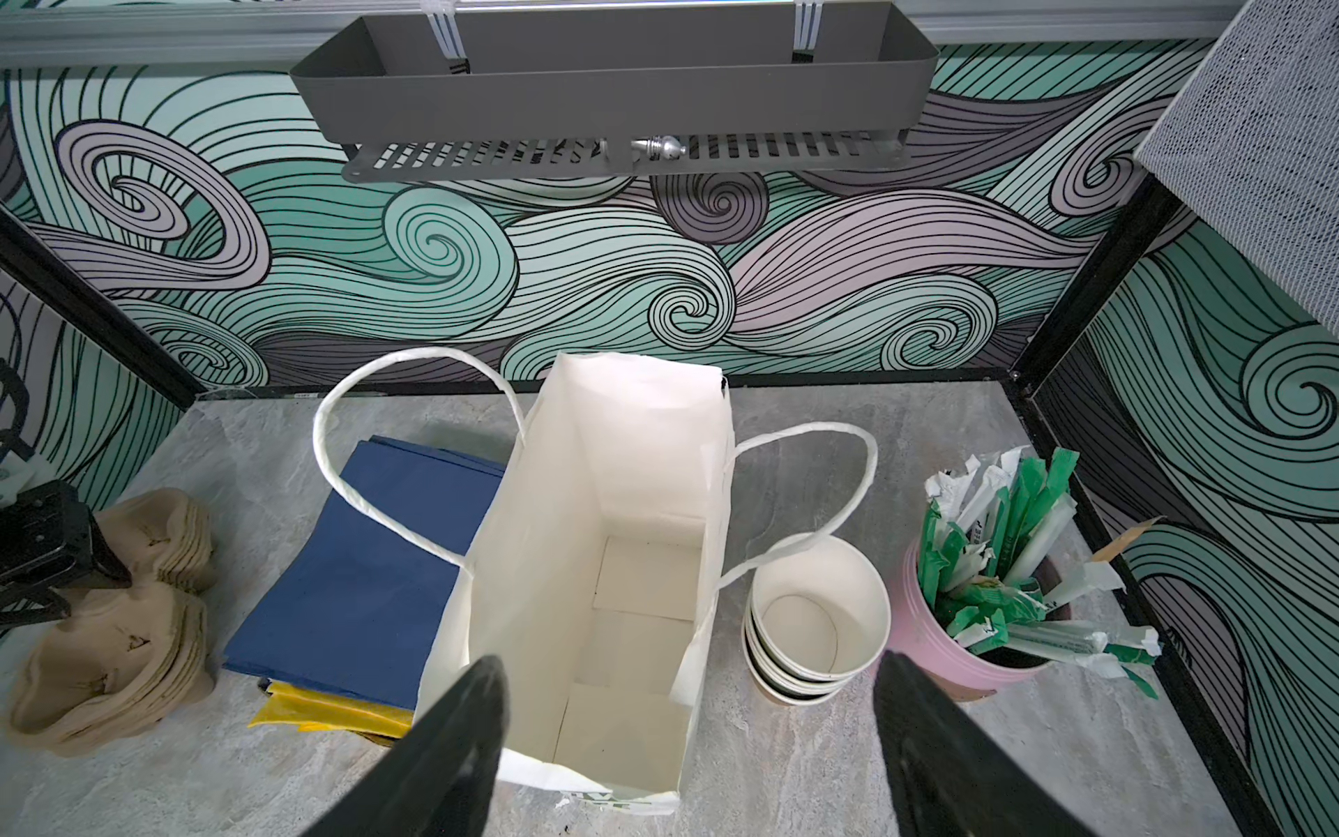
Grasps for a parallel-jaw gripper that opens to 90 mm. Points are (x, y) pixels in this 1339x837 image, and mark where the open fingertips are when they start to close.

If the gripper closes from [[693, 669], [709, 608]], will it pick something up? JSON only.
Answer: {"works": false, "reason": "too_narrow"}

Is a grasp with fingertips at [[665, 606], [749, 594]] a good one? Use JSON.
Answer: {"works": true}

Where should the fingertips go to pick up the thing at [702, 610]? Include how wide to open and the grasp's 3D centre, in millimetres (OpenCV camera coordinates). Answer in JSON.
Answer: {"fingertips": [[674, 628], [729, 646]], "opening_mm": 32, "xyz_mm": [7, 119, 265]}

